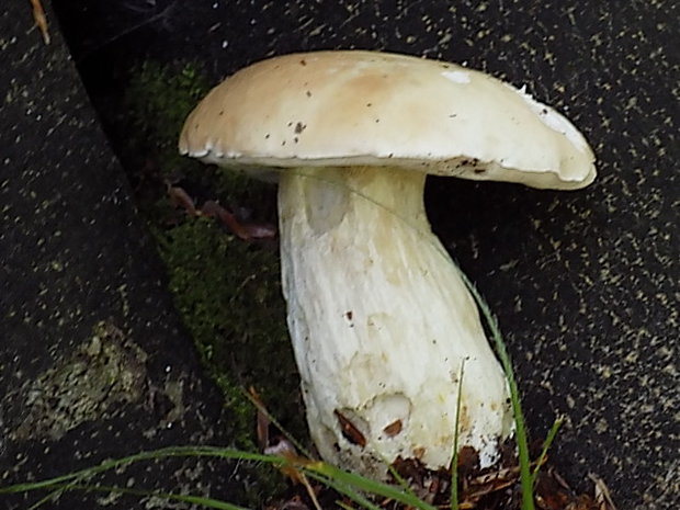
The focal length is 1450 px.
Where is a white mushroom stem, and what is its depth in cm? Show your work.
Position in the image: (384, 325)
Edges: (325, 169), (437, 467)
Apparent size = sqrt((437 - 325)^2 + (467 - 169)^2) = 318 px
Actual size: about 9.1 cm
Distance = focal length * actual size / apparent size = 1450 * 9.1 / 318 = 41.5 cm
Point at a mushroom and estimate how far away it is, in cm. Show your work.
Position in the image: (383, 235)
Edges: (353, 51), (426, 465)
Apparent size = sqrt((426 - 353)^2 + (465 - 51)^2) = 420 px
Actual size: about 11.9 cm
Distance = focal length * actual size / apparent size = 1450 * 11.9 / 420 = 41.1 cm
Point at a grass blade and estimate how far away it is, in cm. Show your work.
Position in the image: (545, 449)
Edges: (531, 484), (559, 418)
Apparent size = sqrt((559 - 531)^2 + (484 - 418)^2) = 72 px
Actual size: about 2.0 cm
Distance = focal length * actual size / apparent size = 1450 * 2.0 / 72 = 40.3 cm
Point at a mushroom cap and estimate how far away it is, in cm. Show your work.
Position in the image: (386, 120)
Edges: (199, 106), (587, 143)
Apparent size = sqrt((587 - 199)^2 + (143 - 106)^2) = 390 px
Actual size: about 10.2 cm
Distance = focal length * actual size / apparent size = 1450 * 10.2 / 390 = 37.9 cm
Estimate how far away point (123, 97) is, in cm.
46.9
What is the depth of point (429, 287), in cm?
41.5
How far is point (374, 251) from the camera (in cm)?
40.9
